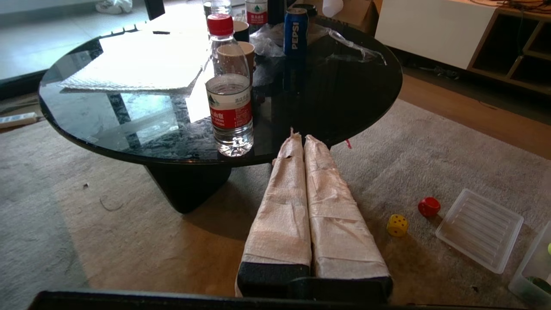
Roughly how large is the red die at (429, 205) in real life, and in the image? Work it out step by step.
Physical size ≈ 6.9 cm
Opposite edges: (421, 214), (436, 199)
Size in the image = √((436 - 421)² + (214 - 199)²) = 21 px
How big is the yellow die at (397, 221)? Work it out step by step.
Physical size ≈ 6.9 cm
Opposite edges: (395, 236), (399, 214)
Size in the image = √((399 - 395)² + (236 - 214)²) = 22 px
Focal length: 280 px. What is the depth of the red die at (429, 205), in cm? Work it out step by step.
Distance = focal length · physical size / size in the image = 280 · 6.9 / 21 = 92.0 cm
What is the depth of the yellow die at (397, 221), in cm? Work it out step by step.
Distance = focal length · physical size / size in the image = 280 · 6.9 / 22 = 87.8 cm
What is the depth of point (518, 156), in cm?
118.0
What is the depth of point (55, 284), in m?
0.759
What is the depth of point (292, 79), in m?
0.709
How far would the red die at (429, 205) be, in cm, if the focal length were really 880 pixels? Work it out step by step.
Distance = focal length · physical size / size in the image = 880 · 6.9 / 21 = 289.1 cm
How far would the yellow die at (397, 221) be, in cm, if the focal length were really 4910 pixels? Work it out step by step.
Distance = focal length · physical size / size in the image = 4910 · 6.9 / 22 = 1540.0 cm
